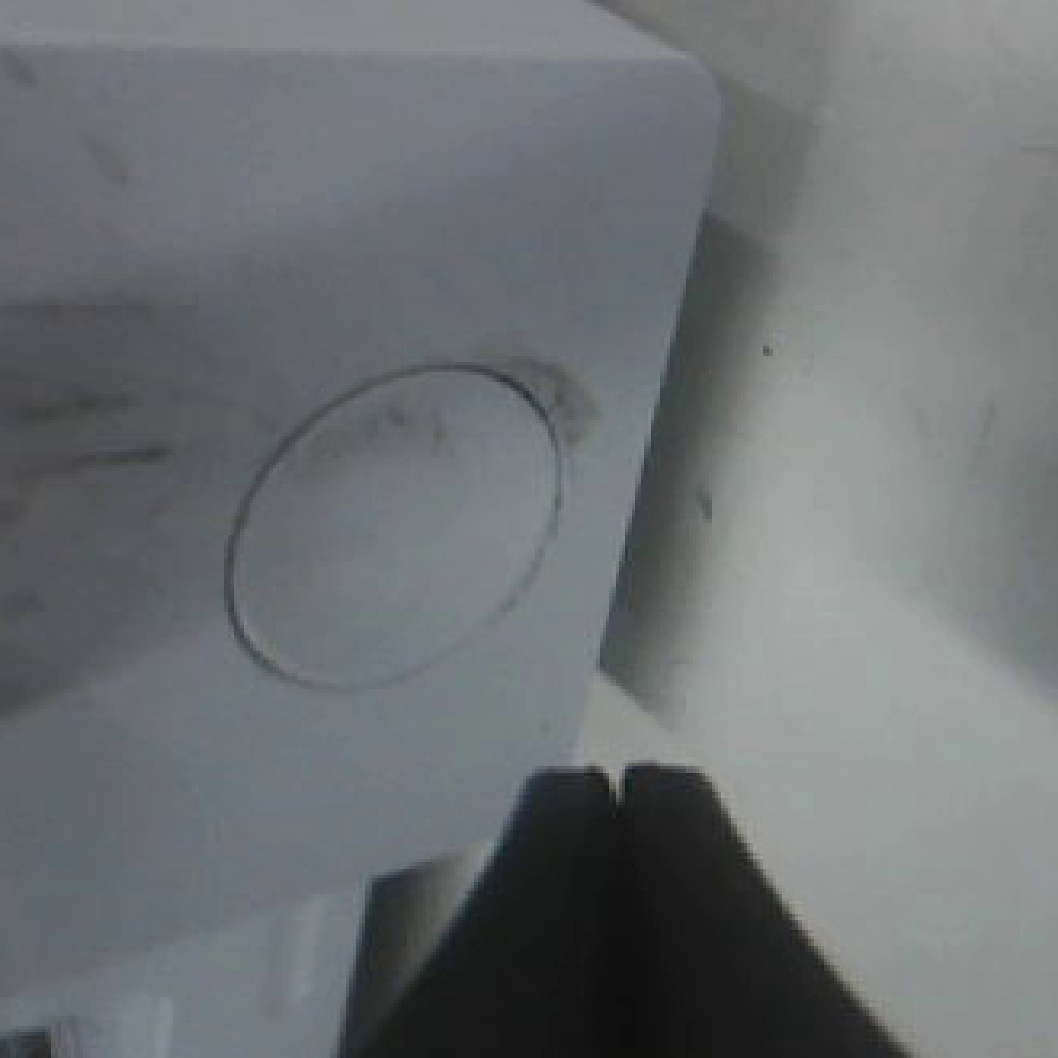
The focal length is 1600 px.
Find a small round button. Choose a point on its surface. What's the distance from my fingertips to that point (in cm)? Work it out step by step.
Where the fingertips would meet: at (611, 892), depth ≈ 12.0 cm
Small round button: at (399, 520), depth ≈ 14.9 cm
Ahead = object depth - fingertip depth = 14.9 - 12.0 = 2.9 cm
Right of the fingertips ≈ -2.0 cm
Down from the fingertips ≈ -2.7 cm
Distance = √(ahead² + right² + down²) = √(2.9² + (-2.0)² + (-2.7)²) = 4.4 cm
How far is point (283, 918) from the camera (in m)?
0.180
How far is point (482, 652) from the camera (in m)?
0.166
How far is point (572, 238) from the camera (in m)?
0.145
